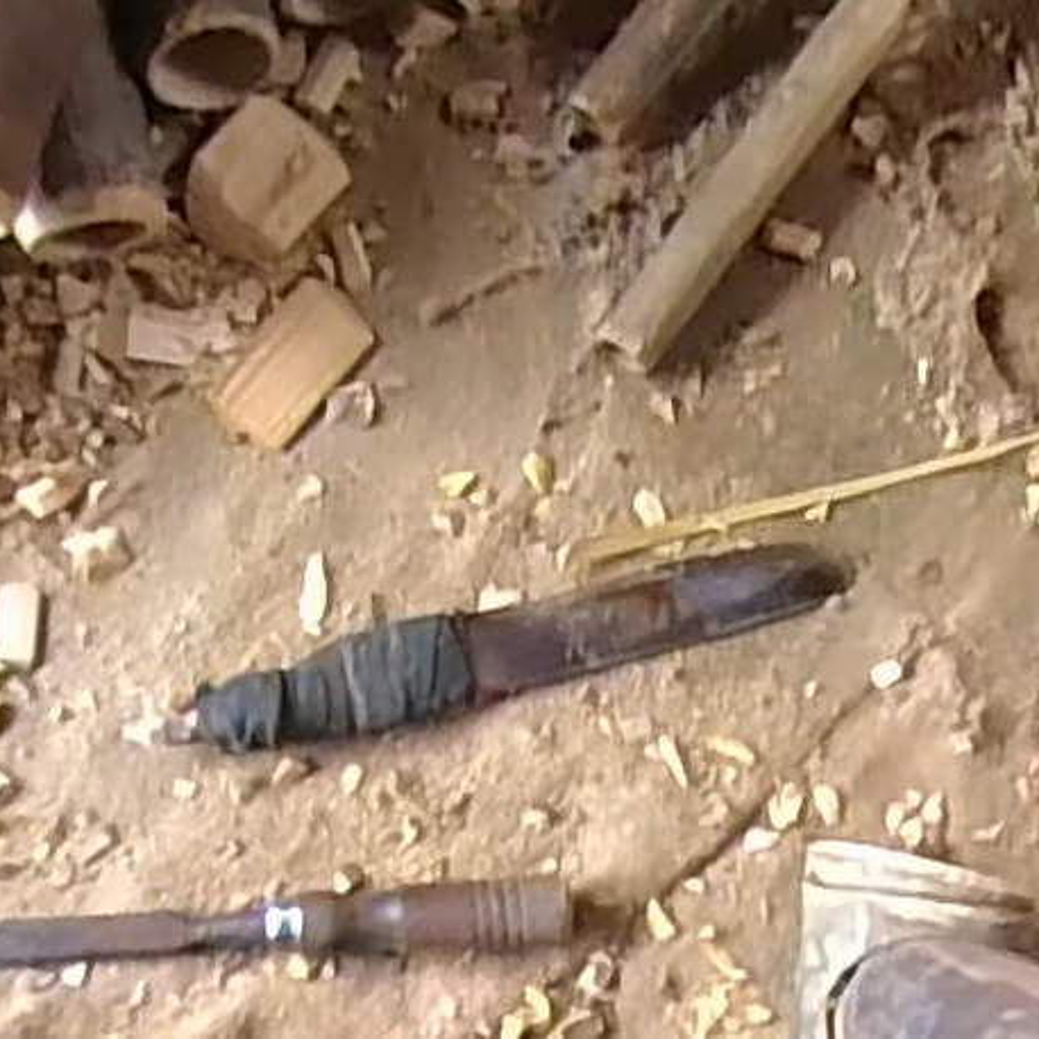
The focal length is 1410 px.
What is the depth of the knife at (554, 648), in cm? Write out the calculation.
Edges: (169, 725), (853, 575)
Actual size parallel to the image plane: about 27.0 cm
Size in the image = sqrt((853 - 169)^2 + (725 - 575)^2) = 700 px
Distance from the camera = focal length * actual size / size in the image = 1410 * 27.0 / 700 = 54.4 cm
